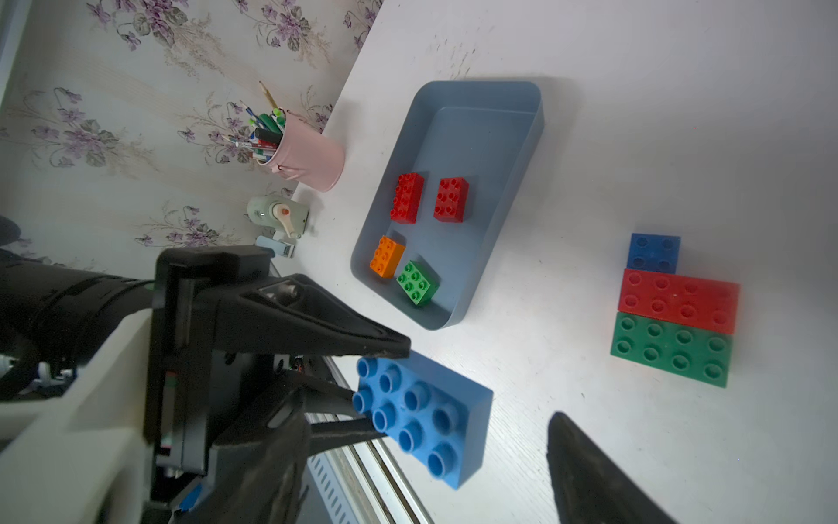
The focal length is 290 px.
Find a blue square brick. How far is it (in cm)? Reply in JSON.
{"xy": [423, 405], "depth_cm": 12.1}
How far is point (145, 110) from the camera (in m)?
0.49
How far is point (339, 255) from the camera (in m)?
0.50
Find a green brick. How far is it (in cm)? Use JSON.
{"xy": [691, 352], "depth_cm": 19.8}
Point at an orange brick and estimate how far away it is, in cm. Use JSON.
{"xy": [388, 253], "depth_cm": 40.3}
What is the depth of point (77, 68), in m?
0.43
